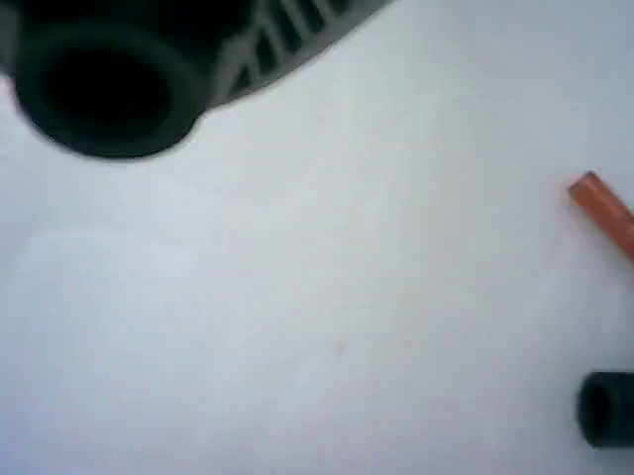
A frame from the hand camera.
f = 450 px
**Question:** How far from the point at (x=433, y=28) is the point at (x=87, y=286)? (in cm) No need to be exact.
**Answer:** Roughly 24 cm in a straight line.

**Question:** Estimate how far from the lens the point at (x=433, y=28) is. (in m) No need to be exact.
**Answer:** It's roughly 0.24 m from the lens.

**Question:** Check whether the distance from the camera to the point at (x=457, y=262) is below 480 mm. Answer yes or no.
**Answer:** Yes

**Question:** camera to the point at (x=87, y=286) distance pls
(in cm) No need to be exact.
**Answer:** Estimated at 26 cm.

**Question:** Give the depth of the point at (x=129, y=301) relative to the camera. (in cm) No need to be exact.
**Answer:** That's 26 cm.

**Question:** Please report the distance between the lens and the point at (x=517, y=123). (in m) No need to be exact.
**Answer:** Roughly 0.24 m from the viewpoint.

